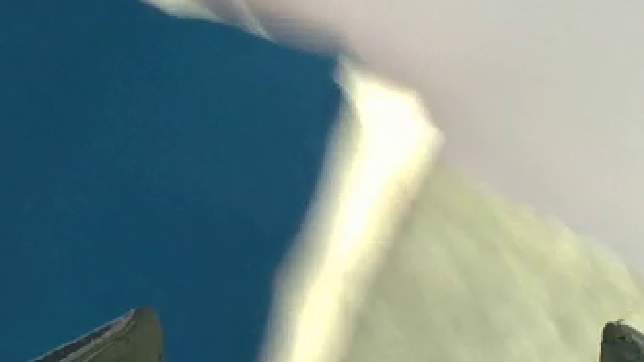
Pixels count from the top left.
gripper advance to level with the blue cloth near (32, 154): 15.6 centimetres
L/R of the blue cloth w.r.t. gripper: left
